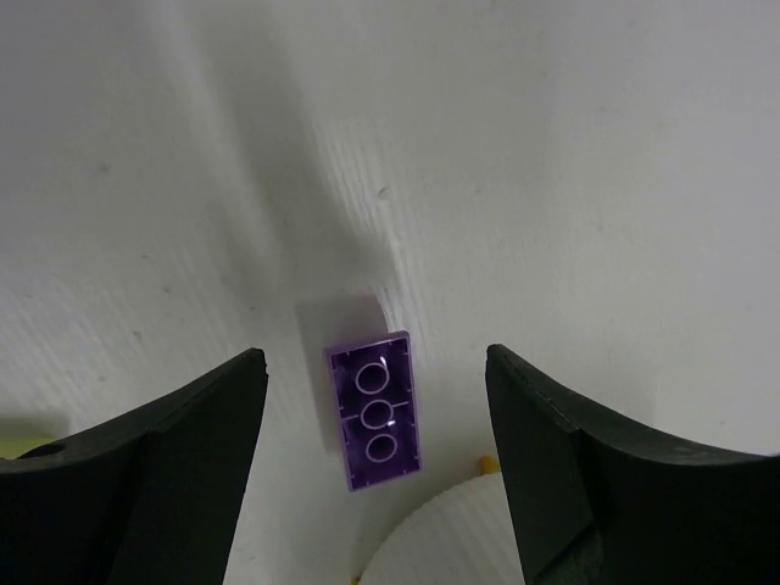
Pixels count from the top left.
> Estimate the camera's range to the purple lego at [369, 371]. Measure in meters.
0.188m.
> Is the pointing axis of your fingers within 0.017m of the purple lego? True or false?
false
